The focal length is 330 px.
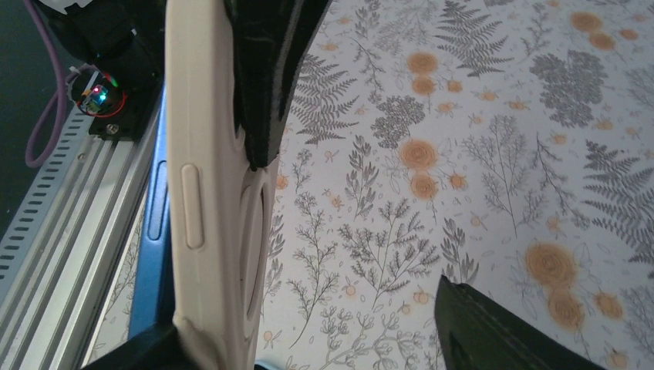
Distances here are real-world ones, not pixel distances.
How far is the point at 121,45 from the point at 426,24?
1.344 ft

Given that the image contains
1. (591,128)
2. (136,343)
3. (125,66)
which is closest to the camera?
(136,343)

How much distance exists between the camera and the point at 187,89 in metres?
0.067

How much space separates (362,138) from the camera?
1.320 feet

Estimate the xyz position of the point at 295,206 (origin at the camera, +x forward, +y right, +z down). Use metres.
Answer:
(0.370, -0.036, 0.021)

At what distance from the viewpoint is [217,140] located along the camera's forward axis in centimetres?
6.9

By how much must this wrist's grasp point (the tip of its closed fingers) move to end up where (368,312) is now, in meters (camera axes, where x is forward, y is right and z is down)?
(0.220, 0.036, 0.085)

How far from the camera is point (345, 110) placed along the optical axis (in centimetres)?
42.3

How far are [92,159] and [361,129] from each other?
0.341 meters

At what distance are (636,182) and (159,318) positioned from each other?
0.460 m

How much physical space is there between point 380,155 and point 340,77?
0.134 meters

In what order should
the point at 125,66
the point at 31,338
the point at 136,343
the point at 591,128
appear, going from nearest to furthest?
1. the point at 136,343
2. the point at 31,338
3. the point at 591,128
4. the point at 125,66

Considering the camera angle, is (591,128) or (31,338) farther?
(591,128)

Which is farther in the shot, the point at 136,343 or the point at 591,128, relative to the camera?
the point at 591,128

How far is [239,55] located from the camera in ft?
0.244

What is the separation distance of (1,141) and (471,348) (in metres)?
0.607

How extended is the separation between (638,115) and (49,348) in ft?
2.250

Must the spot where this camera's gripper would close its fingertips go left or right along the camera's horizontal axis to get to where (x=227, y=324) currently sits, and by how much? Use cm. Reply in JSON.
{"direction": "left", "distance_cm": 2.4}

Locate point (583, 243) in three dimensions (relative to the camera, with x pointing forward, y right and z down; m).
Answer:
(0.327, 0.254, 0.056)

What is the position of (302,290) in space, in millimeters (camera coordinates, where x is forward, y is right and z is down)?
(330, -26, 102)

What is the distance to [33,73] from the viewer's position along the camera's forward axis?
19.54 inches

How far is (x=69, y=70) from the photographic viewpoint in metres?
0.499

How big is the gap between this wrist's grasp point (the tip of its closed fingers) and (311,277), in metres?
0.247

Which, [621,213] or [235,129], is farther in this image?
[621,213]

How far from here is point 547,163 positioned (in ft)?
1.207

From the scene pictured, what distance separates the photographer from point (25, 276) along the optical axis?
0.356m

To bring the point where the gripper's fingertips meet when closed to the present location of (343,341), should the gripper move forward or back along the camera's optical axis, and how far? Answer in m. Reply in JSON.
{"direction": "forward", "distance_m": 0.211}
